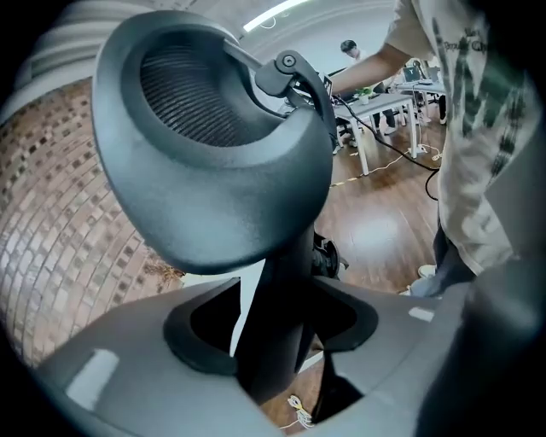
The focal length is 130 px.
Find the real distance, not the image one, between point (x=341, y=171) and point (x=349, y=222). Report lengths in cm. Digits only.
90.7
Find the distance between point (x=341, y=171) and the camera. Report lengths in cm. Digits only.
165.2
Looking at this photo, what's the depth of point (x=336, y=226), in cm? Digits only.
119.3
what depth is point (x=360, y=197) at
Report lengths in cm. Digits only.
121.5
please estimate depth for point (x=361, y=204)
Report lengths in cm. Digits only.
115.7
